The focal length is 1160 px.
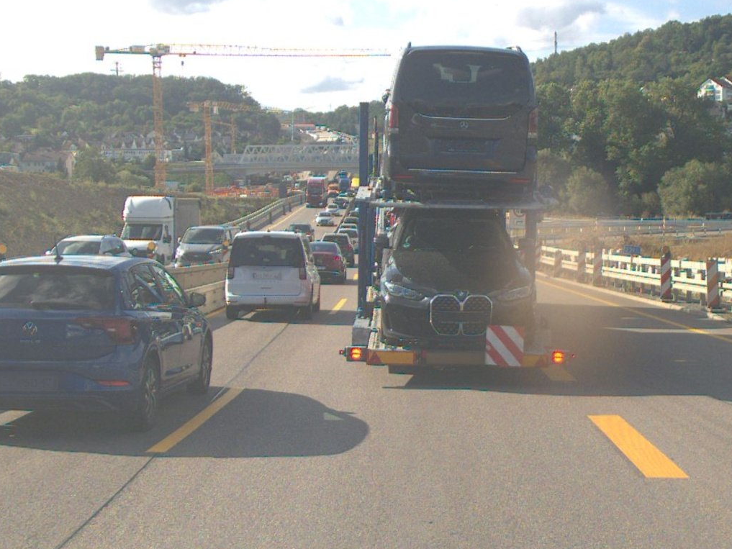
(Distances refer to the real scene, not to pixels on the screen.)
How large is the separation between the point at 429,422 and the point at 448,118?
4.17 m

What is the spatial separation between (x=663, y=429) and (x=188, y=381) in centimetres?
458

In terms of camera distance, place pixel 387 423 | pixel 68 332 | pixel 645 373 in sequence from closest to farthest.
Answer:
pixel 68 332, pixel 387 423, pixel 645 373

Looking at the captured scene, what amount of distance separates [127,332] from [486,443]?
2971mm

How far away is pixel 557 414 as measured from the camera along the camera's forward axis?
1091cm

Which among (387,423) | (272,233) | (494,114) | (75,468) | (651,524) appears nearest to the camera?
(651,524)

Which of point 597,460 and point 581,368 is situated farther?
point 581,368

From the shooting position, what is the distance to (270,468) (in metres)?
8.38

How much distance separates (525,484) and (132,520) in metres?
2.55

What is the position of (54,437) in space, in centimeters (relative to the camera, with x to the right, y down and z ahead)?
(-254, 127, 968)

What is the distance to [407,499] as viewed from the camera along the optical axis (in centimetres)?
726

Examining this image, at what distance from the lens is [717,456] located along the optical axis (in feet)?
28.0

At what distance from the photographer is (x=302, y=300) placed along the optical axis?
24040 mm

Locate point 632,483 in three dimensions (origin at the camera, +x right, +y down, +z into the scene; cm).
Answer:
(177, 133, 767)

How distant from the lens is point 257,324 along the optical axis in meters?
23.7

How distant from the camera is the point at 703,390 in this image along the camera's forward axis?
503 inches

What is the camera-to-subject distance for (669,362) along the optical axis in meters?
15.8

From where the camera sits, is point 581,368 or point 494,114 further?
point 581,368

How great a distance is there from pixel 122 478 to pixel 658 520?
3624mm

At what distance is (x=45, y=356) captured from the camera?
9171 mm

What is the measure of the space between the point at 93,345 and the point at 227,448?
1.30 m

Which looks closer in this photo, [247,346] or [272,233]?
[247,346]

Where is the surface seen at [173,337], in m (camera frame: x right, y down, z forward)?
(-1.71, 0.53, 10.55)
